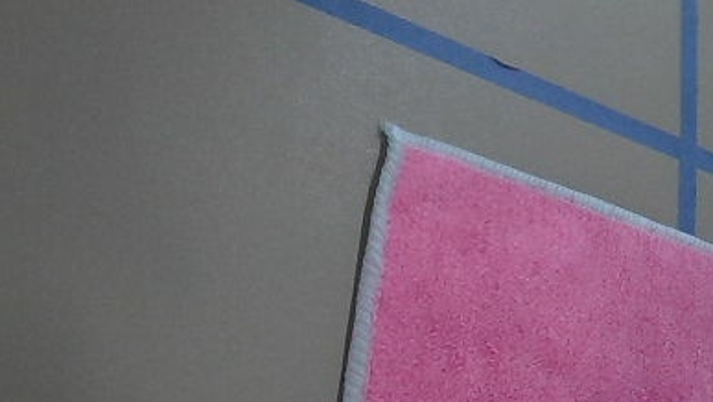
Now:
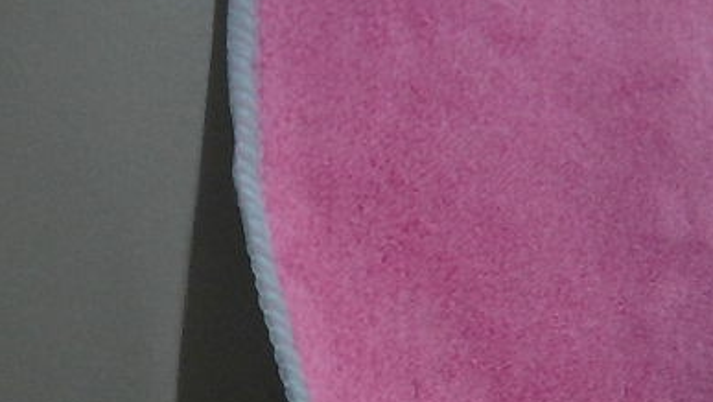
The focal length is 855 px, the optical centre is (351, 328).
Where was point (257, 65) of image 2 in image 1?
[365, 391]
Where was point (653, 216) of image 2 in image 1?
out of view
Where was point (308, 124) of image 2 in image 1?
out of view
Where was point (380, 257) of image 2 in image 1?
out of view
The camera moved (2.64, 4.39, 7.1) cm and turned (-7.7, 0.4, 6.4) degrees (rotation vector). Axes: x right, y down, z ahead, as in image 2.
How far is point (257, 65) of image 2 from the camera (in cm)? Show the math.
Match in image 1: (365, 391)
Lens distortion: small
Without the rotation = (365, 391) rotated by (7.7, -0.4, -6.4) degrees = (360, 275)
Parallax in y = 275 - 65 = 210 px
Pixels from centre = 275 - 328 = -53 px
Depth = (focal length * move down - pixels from centre * move ahead) / parallax = (855 * 4.39 - (-53) * 7.1) / 210 = (3753.45 - (-376.3)) / 210 = 4129.75 / 210 = 19.7 cm
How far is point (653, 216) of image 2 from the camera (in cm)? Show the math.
Match in image 1: out of view, so can't triangulate
Depth: about 25.2 cm
